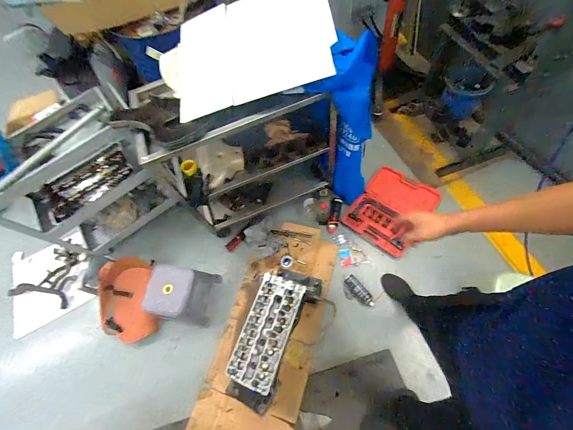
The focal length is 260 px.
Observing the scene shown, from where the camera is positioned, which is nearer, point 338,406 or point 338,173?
point 338,406

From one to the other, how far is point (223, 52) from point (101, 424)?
189.3 cm

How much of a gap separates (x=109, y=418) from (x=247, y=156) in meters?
1.421

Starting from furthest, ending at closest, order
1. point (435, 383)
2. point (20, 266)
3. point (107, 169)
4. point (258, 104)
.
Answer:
1. point (20, 266)
2. point (107, 169)
3. point (435, 383)
4. point (258, 104)

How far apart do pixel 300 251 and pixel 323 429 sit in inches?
33.05

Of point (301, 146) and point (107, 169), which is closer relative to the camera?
point (301, 146)

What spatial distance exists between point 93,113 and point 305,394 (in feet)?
5.443

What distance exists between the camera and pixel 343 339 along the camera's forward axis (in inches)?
53.57

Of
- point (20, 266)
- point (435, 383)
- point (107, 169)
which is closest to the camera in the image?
point (435, 383)

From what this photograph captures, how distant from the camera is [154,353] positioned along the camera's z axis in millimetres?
1364

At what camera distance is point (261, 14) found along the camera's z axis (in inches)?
43.97

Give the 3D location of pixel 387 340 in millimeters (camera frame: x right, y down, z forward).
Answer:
(517, 641, 1336)

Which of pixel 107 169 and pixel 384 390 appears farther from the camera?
pixel 107 169

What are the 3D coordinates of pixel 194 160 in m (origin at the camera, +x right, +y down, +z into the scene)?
(-0.451, -0.265, 1.276)

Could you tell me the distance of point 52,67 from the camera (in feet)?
4.794

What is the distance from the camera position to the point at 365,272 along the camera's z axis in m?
1.459

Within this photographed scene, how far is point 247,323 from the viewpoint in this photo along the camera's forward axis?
1.114 meters

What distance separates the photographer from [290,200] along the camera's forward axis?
1603mm

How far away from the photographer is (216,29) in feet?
3.889

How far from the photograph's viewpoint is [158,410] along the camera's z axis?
4.182 feet

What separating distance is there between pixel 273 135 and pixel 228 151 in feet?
0.772

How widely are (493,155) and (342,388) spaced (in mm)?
1656

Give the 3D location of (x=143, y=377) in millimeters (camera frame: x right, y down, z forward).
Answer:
(-715, 814, 1309)
